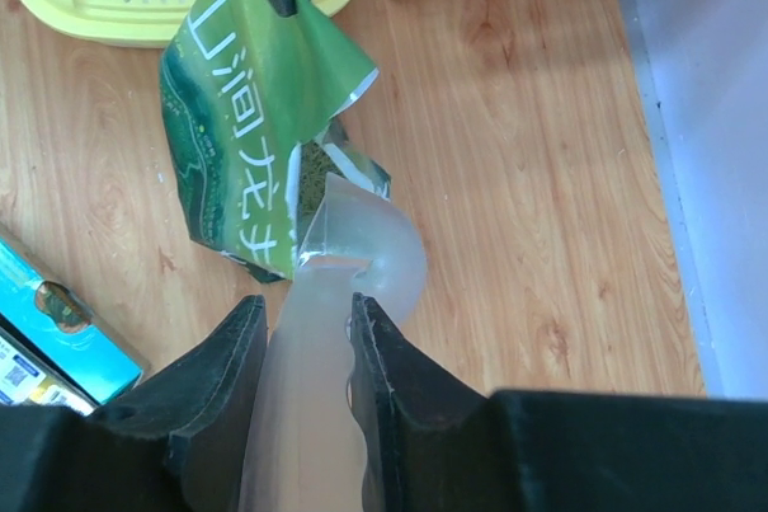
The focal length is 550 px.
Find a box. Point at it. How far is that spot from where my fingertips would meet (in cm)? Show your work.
Where the fingertips would meet: at (302, 310), depth ≈ 14.9 cm
Box: at (79, 344), depth ≈ 41.9 cm
Forward = object depth - fingertip depth = 41.9 - 14.9 = 27.0 cm
Right of the fingertips ≈ -17.3 cm
Down from the fingertips ≈ 5.9 cm
Total distance = sqrt(forward^2 + right^2 + down^2) = sqrt(27.0^2 + (-17.3)^2 + 5.9^2) = 32.6 cm
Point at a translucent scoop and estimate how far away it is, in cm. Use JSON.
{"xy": [363, 254], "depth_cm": 19.1}
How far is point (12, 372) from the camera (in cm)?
41.6
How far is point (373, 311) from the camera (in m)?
0.130
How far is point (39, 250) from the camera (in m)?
0.464
